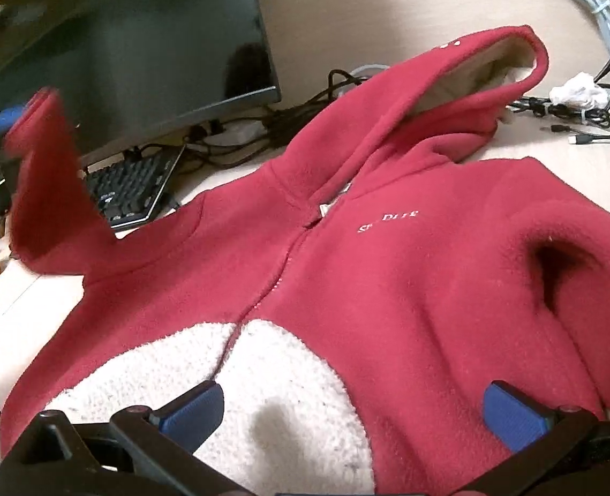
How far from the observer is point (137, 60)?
1.374ft

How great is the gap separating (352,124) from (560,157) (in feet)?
0.626

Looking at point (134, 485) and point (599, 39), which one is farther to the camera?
point (599, 39)

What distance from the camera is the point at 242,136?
50.5 centimetres

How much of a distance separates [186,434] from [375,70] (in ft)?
1.603

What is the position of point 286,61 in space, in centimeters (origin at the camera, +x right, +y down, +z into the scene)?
(-3.2, -26.0, 52.1)

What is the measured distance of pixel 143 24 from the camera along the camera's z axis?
0.392m

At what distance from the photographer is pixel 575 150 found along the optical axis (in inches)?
12.16

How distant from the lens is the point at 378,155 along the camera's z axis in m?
0.307

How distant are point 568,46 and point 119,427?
529 mm

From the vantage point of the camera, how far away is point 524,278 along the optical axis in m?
0.127

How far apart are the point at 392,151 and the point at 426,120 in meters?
0.045

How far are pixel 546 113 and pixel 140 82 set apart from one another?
18.65 inches

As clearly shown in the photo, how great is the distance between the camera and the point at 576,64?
0.365m

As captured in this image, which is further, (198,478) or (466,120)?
(466,120)

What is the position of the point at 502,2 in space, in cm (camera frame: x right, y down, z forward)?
(21.8, -30.0, 37.2)

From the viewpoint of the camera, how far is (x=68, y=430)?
7.1 centimetres

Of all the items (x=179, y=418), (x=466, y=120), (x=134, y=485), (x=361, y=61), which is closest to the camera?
(x=134, y=485)

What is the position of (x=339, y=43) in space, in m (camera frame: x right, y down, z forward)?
(0.038, -0.271, 0.482)

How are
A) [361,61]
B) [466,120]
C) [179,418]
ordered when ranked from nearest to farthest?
[179,418] → [466,120] → [361,61]

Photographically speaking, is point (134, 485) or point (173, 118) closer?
point (134, 485)

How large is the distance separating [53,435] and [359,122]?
31.2 cm

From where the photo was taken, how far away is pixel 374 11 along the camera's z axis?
0.444m
